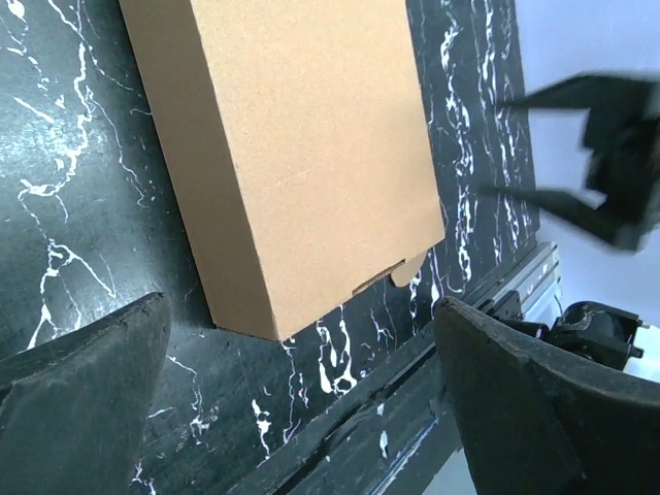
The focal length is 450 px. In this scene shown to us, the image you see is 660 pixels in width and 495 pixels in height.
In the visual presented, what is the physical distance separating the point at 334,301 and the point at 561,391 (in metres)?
0.184

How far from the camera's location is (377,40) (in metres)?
0.286

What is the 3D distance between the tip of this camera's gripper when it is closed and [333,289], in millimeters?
109

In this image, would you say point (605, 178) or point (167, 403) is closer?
point (167, 403)

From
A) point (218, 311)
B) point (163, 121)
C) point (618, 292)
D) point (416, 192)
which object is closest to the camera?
point (163, 121)

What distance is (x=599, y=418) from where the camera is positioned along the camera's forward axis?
68 mm

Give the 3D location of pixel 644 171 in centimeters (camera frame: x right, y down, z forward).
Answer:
(21.1, -5.1, 30.8)

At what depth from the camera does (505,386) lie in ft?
0.322

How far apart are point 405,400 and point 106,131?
0.350 meters

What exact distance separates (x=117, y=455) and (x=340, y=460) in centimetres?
28.8

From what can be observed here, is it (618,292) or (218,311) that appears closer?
(218,311)

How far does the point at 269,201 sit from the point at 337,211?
4.9 centimetres

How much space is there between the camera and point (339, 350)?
0.356m

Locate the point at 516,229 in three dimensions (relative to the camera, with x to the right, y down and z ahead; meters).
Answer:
(0.265, -0.026, 0.649)

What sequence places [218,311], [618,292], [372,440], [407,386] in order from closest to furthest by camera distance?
[218,311], [372,440], [407,386], [618,292]

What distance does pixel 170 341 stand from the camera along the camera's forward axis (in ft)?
0.806

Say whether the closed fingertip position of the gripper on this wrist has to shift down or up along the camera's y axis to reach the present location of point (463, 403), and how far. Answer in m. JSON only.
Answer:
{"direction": "down", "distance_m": 0.024}

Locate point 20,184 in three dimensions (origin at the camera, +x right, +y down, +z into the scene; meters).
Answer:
(-0.139, -0.028, 0.191)

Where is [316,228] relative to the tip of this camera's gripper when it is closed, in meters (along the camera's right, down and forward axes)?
(0.002, -0.030, 0.097)

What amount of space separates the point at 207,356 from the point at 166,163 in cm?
11.5

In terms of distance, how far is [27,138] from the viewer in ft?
0.635

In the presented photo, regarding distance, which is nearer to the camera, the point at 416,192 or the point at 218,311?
the point at 218,311

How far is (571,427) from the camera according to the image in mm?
74

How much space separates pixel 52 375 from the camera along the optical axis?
0.258 feet

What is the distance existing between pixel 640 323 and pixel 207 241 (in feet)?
1.510

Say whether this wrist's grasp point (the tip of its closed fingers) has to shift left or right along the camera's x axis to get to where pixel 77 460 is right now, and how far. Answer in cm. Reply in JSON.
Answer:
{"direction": "left", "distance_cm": 4.2}

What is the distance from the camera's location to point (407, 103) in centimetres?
30.9
